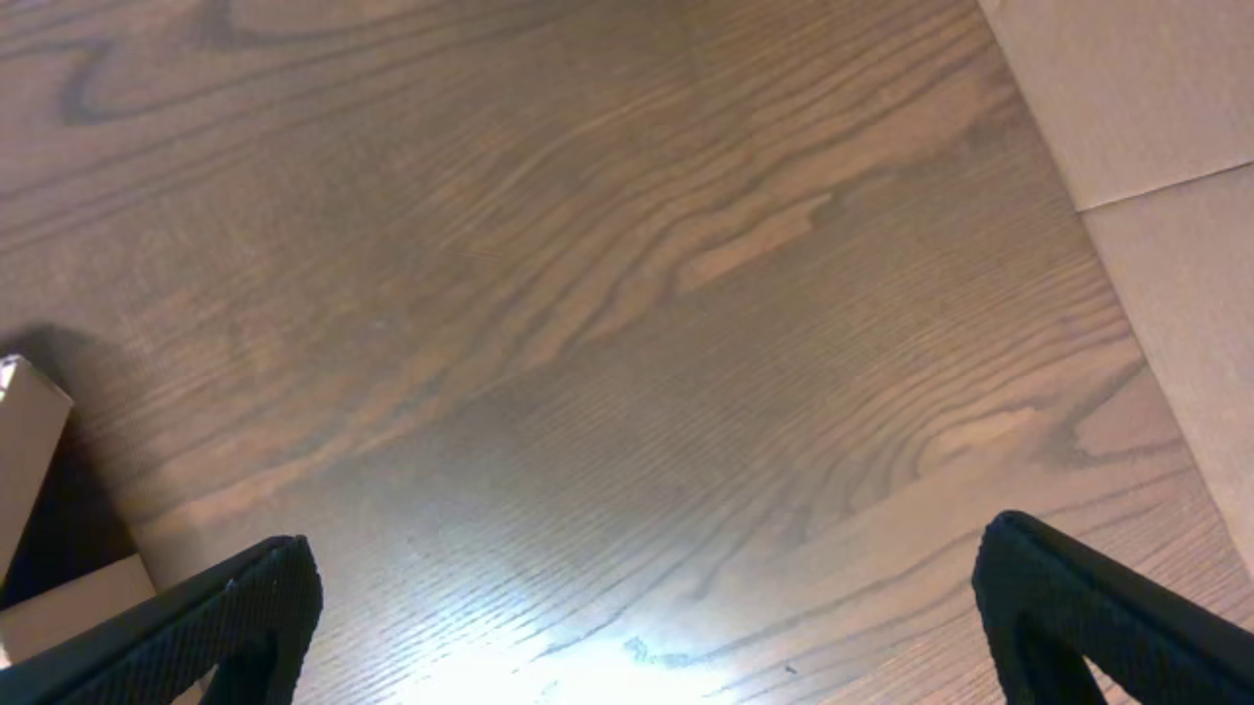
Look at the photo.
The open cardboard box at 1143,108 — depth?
43.8 cm.
